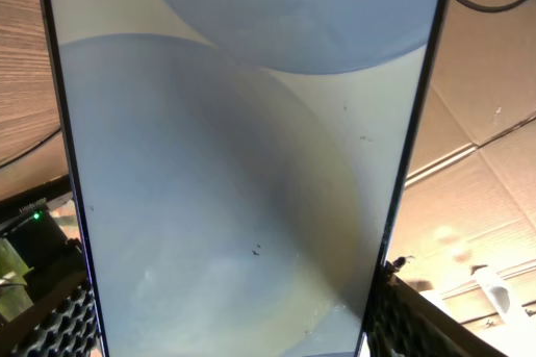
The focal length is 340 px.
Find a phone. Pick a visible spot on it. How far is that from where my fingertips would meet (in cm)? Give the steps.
Where the fingertips would meet: at (216, 289), depth ≈ 9.5 cm
Phone: at (243, 86), depth ≈ 6.8 cm
Ahead = object depth − fingertip depth = 6.8 − 9.5 = -2.7 cm
Right of the fingertips ≈ 0.6 cm
Down from the fingertips ≈ -5.0 cm
Distance = √(ahead² + right² + down²) = √((-2.7)² + 0.6² + (-5.0)²) = 5.7 cm
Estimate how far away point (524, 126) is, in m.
0.694
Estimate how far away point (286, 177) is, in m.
0.076
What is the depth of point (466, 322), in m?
0.851
